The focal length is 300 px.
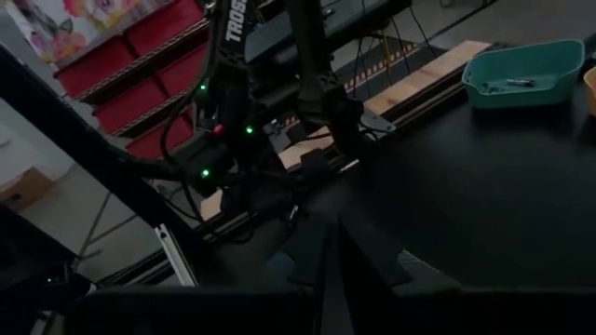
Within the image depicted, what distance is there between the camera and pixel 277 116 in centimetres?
83.1

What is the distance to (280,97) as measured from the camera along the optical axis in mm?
818

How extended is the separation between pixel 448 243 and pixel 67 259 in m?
3.005

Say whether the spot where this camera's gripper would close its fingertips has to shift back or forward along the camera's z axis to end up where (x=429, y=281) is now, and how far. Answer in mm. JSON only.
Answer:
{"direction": "back", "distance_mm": 51}

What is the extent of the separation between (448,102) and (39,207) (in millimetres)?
4883

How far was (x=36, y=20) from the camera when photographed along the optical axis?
179.7cm

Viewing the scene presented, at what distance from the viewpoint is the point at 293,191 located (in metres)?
0.512

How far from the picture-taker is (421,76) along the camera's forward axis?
0.704 meters

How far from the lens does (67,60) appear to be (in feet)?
6.353

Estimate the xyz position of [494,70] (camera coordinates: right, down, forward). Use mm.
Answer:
(359, -180, 552)

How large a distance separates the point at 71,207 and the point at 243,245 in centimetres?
384.6

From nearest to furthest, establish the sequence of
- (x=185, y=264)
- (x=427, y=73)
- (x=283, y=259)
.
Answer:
(x=283, y=259)
(x=185, y=264)
(x=427, y=73)

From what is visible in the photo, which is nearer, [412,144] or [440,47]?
[412,144]

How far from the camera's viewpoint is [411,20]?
3.238m

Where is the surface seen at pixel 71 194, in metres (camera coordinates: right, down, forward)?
(-2.885, 0.329, 3.767)

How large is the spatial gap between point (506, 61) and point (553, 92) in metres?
0.118

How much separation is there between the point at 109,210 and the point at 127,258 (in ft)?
3.303

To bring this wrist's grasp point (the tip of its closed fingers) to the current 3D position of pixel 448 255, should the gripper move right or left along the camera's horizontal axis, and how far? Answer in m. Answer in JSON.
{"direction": "right", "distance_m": 0.170}

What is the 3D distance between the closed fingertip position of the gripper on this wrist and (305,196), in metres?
0.459

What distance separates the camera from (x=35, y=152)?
4.182m

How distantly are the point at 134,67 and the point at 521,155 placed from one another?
2328mm

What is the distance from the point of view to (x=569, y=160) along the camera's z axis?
1.266 feet

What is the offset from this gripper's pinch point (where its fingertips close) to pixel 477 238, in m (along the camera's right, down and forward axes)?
(0.205, 0.068, 0.256)

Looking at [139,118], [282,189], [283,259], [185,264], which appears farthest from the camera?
[139,118]

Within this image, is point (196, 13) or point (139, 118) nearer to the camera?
point (196, 13)

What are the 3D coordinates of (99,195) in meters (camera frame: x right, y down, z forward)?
(-2.213, 0.308, 3.298)

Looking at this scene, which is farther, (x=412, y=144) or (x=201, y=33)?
(x=201, y=33)
